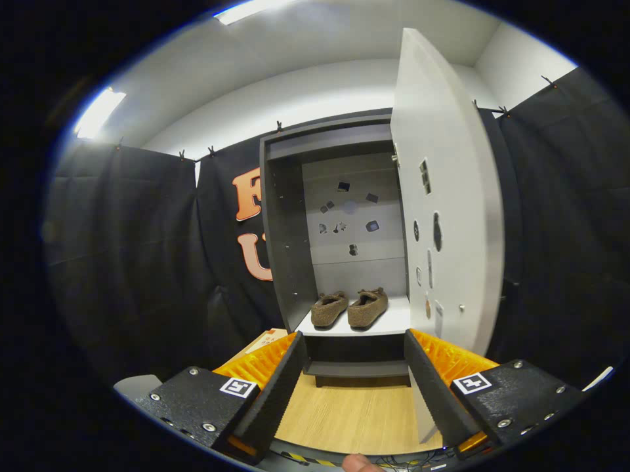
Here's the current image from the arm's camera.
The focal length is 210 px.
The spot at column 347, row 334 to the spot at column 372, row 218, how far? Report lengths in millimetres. 464 mm.
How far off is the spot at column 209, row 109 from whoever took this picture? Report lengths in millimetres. 1363 mm.
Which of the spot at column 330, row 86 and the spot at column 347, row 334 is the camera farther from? The spot at column 330, row 86.
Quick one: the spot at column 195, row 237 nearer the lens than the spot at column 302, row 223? No.
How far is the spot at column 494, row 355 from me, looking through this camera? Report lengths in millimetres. 670 mm.
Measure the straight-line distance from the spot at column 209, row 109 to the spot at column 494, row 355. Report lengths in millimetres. 2843 mm.
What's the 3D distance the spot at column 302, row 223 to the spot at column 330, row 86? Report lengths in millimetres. 1103 mm.
